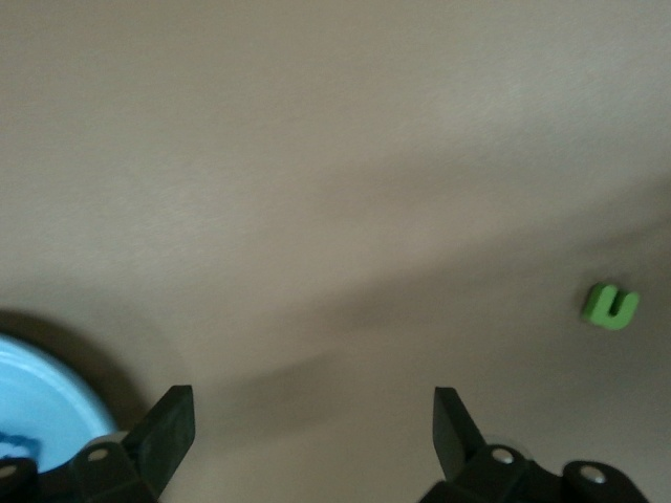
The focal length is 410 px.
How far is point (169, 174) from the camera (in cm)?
23.1
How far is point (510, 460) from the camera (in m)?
0.101
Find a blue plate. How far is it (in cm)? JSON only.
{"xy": [52, 413], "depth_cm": 24.6}
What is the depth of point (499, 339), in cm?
24.7
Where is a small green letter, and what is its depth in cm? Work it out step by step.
Location: (609, 309)
Endpoints: (588, 299), (632, 314)
Span in pixels = √((632 - 588)² + (314 - 299)²) = 46 px
Physical span ≈ 2.6 cm
Distance from the camera = focal length × physical span / span in pixels = 410 × 2.6 / 46 = 23.2 cm
